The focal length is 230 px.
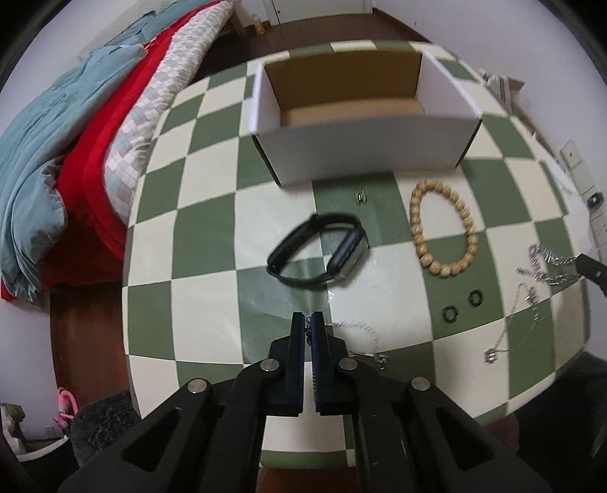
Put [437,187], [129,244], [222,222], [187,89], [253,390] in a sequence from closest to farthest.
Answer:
[253,390] → [437,187] → [222,222] → [129,244] → [187,89]

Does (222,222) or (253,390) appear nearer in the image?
(253,390)

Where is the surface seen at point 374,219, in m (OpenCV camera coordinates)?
(0.056, -0.031, 0.181)

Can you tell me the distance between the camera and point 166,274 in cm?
20.4

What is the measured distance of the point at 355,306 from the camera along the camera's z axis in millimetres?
166

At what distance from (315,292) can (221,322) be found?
8.2 centimetres

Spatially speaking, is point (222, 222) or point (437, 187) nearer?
point (437, 187)

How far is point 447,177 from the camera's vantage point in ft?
0.587

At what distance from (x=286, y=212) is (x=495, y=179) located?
0.216 meters

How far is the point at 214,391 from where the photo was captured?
0.065 metres

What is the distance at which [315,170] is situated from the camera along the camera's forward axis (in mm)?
186

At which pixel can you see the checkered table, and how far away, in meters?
(213, 243), 0.202 meters

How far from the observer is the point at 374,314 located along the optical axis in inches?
6.37

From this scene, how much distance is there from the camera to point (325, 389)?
0.224ft

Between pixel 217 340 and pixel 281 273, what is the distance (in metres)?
0.080

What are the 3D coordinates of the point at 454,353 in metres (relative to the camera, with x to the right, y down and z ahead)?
(0.115, 0.074, 0.141)

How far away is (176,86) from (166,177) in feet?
1.197

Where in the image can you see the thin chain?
[359, 327]

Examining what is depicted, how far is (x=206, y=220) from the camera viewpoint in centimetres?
21.0
